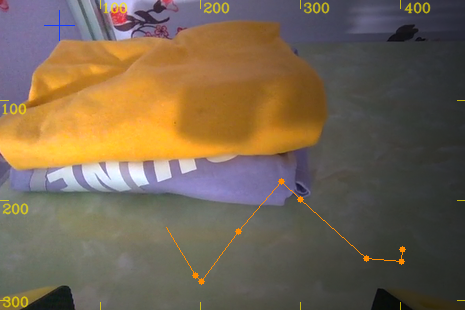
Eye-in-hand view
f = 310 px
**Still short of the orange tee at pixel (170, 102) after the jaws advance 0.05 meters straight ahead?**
Yep

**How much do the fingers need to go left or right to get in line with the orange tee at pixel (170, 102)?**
0.030 meters to the left

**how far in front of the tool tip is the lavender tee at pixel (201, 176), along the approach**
Approximately 0.105 meters

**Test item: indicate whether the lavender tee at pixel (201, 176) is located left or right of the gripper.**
Left

